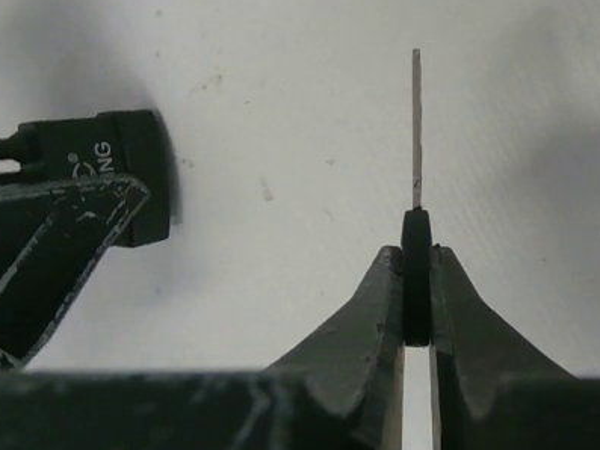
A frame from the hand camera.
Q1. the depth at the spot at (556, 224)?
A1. about 19.0 centimeters

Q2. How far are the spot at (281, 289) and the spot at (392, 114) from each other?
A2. about 9.3 centimeters

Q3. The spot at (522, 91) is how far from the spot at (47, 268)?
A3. about 17.6 centimeters

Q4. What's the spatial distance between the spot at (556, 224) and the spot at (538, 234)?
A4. about 0.7 centimeters

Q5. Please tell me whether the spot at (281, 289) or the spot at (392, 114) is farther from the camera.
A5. the spot at (281, 289)

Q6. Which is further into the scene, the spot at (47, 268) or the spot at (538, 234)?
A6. the spot at (47, 268)

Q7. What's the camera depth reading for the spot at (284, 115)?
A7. about 24.6 centimeters

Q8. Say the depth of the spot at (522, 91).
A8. about 18.5 centimeters

